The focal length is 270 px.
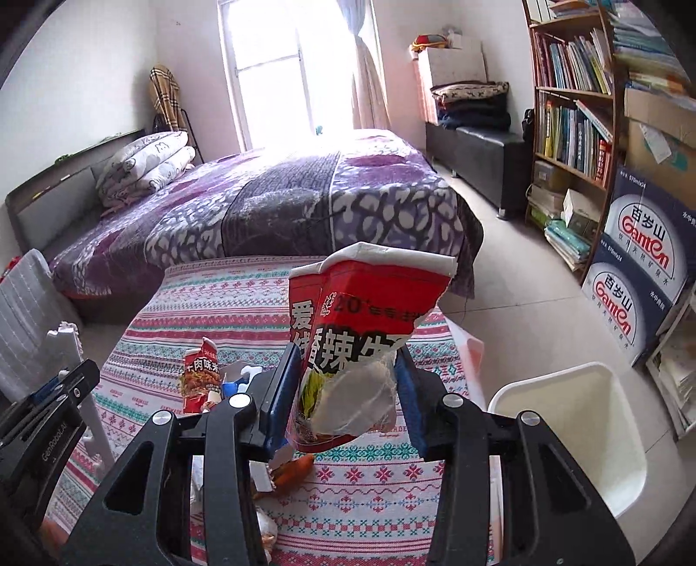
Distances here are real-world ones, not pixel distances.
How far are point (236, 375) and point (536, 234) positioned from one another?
125.4 cm

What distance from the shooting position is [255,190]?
66.1 cm

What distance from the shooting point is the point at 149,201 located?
3.559 ft

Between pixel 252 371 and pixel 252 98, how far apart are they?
273.5 cm

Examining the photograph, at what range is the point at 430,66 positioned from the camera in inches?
53.74

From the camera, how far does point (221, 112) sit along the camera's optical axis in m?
2.026

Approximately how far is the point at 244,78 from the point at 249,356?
2750mm

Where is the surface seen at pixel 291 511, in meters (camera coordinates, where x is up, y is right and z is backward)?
(-0.214, -0.054, -0.182)

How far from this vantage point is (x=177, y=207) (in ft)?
2.373

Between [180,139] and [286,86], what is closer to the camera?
[180,139]

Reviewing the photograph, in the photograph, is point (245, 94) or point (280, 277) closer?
point (280, 277)

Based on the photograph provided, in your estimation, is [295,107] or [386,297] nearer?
[386,297]

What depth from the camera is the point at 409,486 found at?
0.194 meters

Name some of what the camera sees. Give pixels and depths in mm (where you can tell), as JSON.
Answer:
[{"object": "white trash bin", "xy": [578, 431]}, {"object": "red snack carton", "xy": [361, 322], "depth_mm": 91}, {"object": "bookshelf", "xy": [570, 109]}]

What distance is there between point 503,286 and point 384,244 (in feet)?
1.632

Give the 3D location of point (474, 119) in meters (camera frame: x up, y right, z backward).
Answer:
(1.046, 0.804, -1.333)

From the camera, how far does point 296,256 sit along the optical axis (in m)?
0.540

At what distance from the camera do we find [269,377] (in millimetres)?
89
